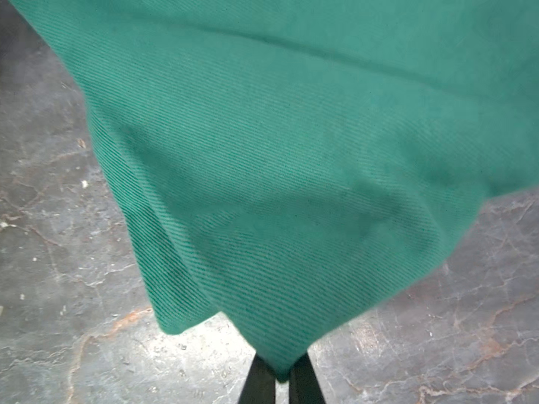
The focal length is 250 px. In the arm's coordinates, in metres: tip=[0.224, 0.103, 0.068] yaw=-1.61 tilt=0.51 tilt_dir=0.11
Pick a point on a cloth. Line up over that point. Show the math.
Cloth: at (308, 137)
Spot straight below the gripper: (291, 307)
Error right in the picture ≈ 0.010 m
Error up in the picture ≈ 0.089 m
Picture right, in the arm's axes = (cos(yaw), sin(yaw)) = (cos(-1.61), sin(-1.61)) = (-0.039, -0.999)
Picture up, in the arm's axes = (-sin(yaw), cos(yaw)) = (0.999, -0.039)
Move = error right * picture right + error up * picture up = 0.010 * (-0.039, -0.999) + 0.089 * (0.999, -0.039) = (0.089, -0.013) m
Goal = tip + move = (0.224, 0.103) + (0.089, -0.013) = (0.313, 0.090) m
Length of the move = sqrt(0.089^2 + (-0.013)^2) = 0.090 m
Already lined up (within 0.02 m)? 0.090 >= 0.02, so no
